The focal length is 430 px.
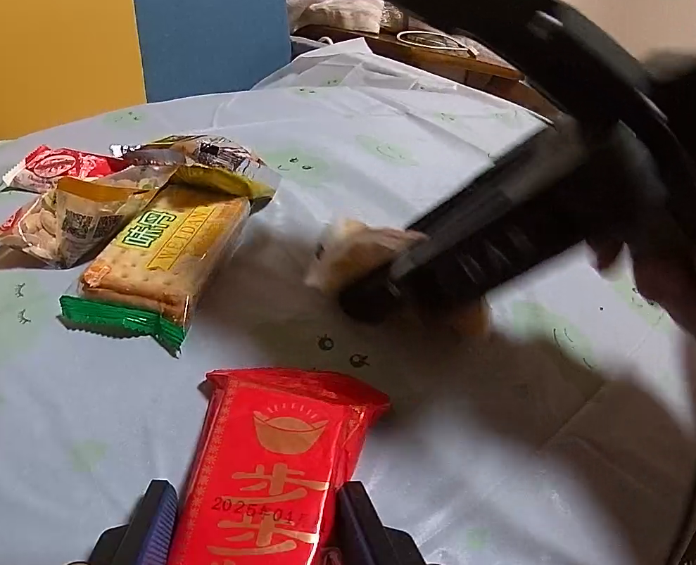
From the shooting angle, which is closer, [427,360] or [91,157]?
[427,360]

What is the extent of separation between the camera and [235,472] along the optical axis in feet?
0.335

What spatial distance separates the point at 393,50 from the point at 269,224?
3.060 feet

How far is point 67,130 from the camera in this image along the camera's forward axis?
1.135ft

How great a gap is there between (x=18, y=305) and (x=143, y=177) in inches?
3.64

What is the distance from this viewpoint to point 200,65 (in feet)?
2.849

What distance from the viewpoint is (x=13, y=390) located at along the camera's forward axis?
0.405ft

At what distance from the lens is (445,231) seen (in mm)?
121

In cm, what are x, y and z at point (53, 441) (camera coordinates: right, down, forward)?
(-9.9, 5.1, 11.3)

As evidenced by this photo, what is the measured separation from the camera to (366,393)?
138 mm

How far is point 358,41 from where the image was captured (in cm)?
90.3

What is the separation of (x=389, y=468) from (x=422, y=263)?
6.7 centimetres

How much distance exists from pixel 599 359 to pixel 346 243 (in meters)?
0.147

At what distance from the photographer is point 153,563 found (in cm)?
7.1

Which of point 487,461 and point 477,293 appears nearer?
point 477,293

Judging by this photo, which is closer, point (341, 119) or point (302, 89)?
point (341, 119)

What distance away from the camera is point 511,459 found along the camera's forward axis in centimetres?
14.4

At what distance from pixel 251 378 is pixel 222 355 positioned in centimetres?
3.2

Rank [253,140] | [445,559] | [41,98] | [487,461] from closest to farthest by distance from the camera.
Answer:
[445,559], [487,461], [253,140], [41,98]

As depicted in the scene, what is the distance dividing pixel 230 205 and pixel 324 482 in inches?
5.97

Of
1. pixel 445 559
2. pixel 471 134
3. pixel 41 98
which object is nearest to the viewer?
pixel 445 559

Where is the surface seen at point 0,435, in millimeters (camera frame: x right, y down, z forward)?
(-121, 49, 108)

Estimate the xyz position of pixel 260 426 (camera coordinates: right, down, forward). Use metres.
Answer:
(-0.024, 0.040, 0.114)
